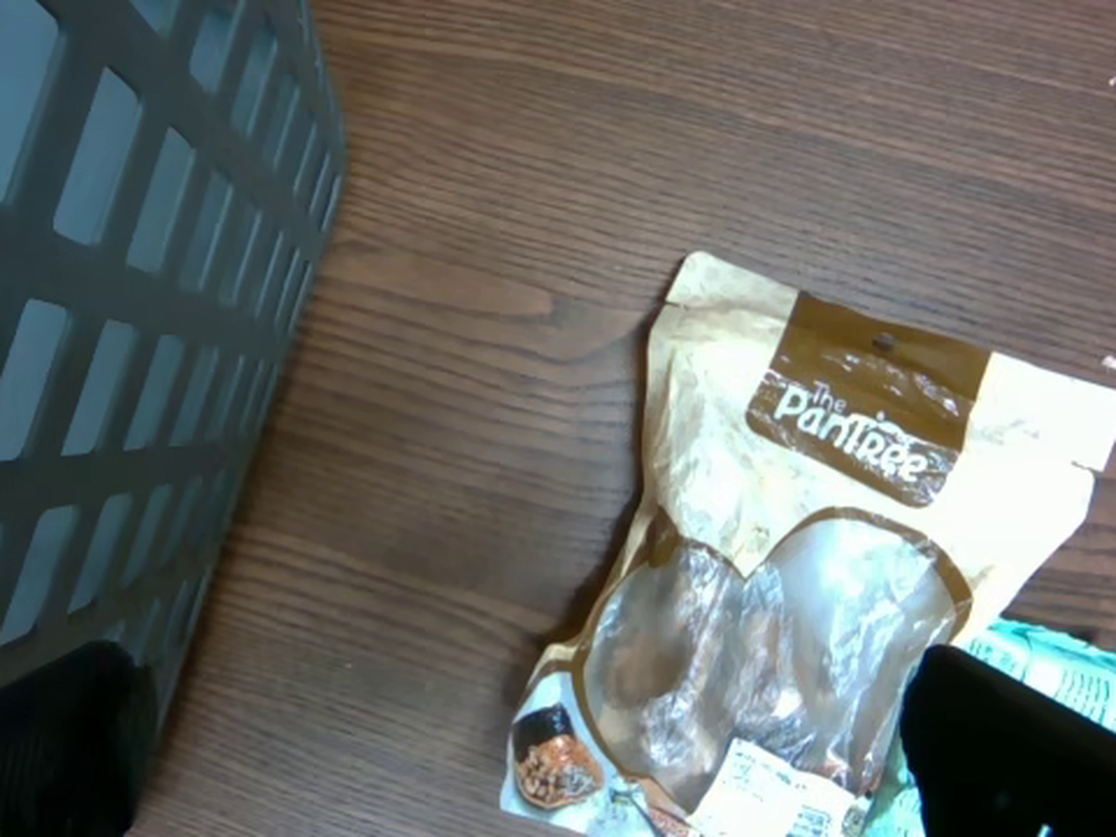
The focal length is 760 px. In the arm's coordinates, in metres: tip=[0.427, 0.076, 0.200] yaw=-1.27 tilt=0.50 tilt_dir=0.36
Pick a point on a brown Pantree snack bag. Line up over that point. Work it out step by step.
Brown Pantree snack bag: at (826, 582)
Going straight down, the gripper lands at: (515, 529)
Error right in the image ≈ 0.109 m
Error up in the image ≈ -0.013 m
Image right, in the arm's axes = (cos(yaw), sin(yaw)) = (cos(-1.27), sin(-1.27)) = (0.296, -0.955)
Image up, in the arm's axes = (-sin(yaw), cos(yaw)) = (0.955, 0.296)
Move = error right · image right + error up · image up = 0.109 · (0.296, -0.955) + (-0.013) · (0.955, 0.296) = (0.020, -0.108) m
New position = tip + move = (0.427, 0.076) + (0.020, -0.108) = (0.447, -0.032) m
Length of the move = √(0.020² + (-0.108)²) = 0.110 m
Lined up before the move (within 0.02 m)? 0.110 ≥ 0.02, so no
